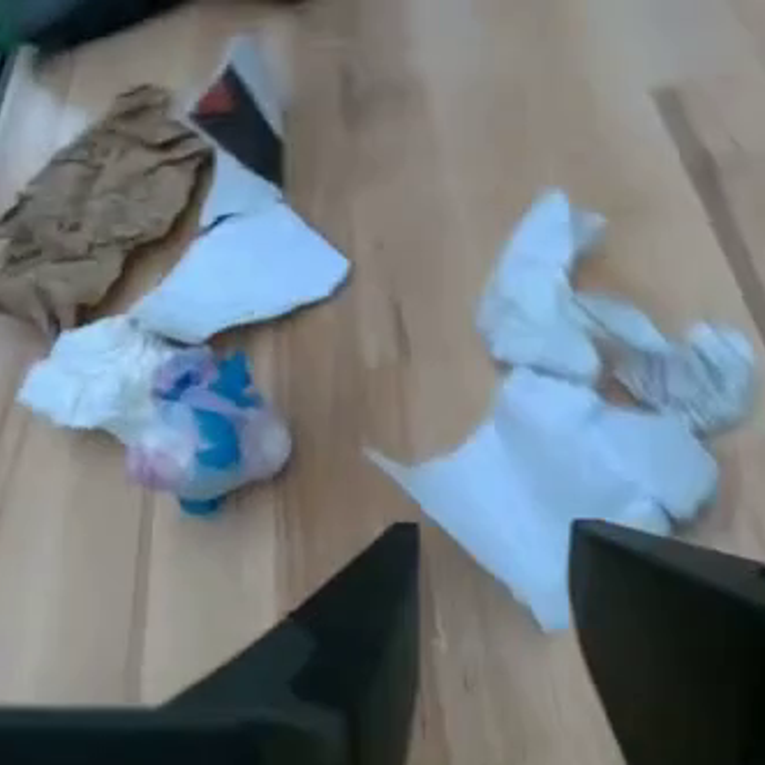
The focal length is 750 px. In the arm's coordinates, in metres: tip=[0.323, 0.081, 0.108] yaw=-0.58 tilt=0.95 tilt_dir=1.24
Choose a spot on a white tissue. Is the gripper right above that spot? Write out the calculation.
White tissue: pixel (567, 461)
Spot straight below the gripper: (600, 701)
Offset right in the picture ≈ 0.000 m
Offset up in the picture ≈ 0.066 m
Picture right, in the arm's axes = (cos(yaw), sin(yaw)) = (cos(-0.58), sin(-0.58)) = (0.836, -0.548)
Picture up, in the arm's axes = (-sin(yaw), cos(yaw)) = (0.548, 0.836)
Move = offset right × picture right + offset up × picture up = 0.000 × (0.836, -0.548) + 0.066 × (0.548, 0.836) = (0.036, 0.055) m
New position = tip + move = (0.323, 0.081) + (0.036, 0.055) = (0.359, 0.136) m
Distance to move = √(0.036² + 0.055²) = 0.066 m
Lined up (within 0.02 m)? 0.066 ≥ 0.02, so no
